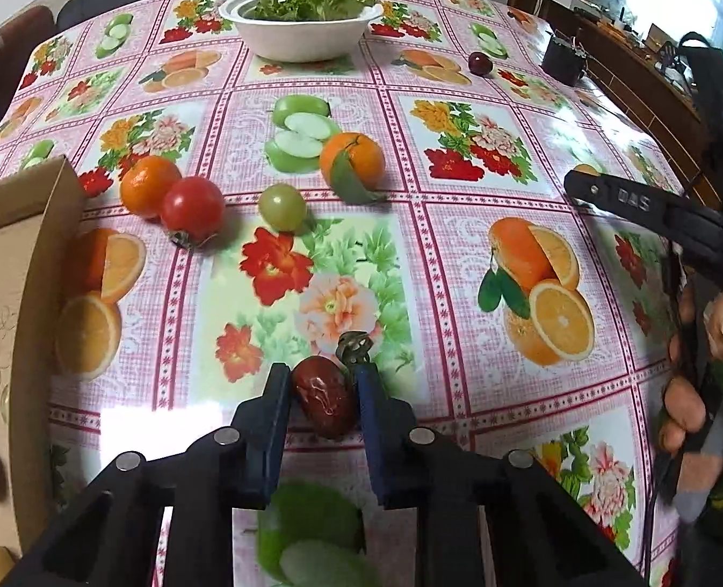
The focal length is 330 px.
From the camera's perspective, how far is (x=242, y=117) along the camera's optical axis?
19.6 cm

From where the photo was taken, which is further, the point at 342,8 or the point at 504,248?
the point at 342,8

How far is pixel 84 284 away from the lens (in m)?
0.129

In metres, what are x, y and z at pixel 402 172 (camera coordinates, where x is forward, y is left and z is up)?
(0.187, -0.025, 0.071)

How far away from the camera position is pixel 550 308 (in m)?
0.156

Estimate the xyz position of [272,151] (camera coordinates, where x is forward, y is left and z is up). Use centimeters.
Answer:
(18.4, 5.3, 8.7)

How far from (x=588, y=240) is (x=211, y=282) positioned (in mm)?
231

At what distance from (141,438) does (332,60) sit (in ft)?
1.028

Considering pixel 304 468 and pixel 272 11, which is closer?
pixel 304 468

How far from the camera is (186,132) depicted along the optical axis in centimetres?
18.6

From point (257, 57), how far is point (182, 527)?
34.2 cm

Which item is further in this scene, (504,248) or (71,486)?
(504,248)

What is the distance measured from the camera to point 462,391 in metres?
0.132

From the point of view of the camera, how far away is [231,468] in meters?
0.068

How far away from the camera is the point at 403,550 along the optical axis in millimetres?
99

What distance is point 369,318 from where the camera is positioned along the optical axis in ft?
0.468

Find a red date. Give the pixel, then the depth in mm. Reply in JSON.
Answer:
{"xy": [324, 396], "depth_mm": 111}

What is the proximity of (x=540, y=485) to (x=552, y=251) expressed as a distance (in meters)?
0.151
